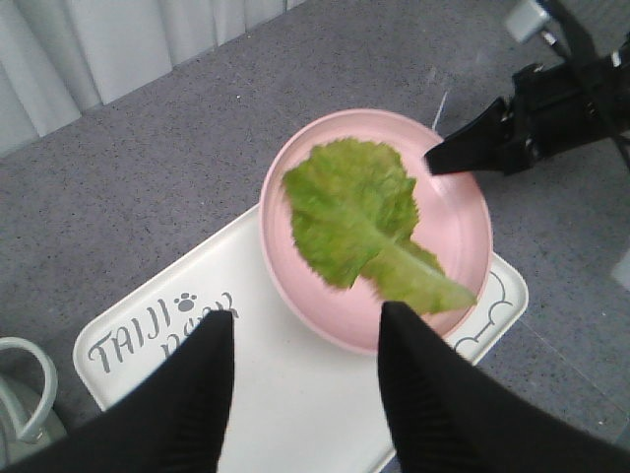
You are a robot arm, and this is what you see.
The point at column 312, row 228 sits 38.8 cm from the camera.
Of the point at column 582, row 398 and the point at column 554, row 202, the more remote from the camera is the point at column 554, row 202.
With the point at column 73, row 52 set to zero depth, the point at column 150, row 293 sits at -8.0 cm.
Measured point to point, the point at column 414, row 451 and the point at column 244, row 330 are 38.3 cm apart.
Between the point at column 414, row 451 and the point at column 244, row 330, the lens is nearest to the point at column 414, row 451.
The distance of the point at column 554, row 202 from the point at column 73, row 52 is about 57.2 cm.
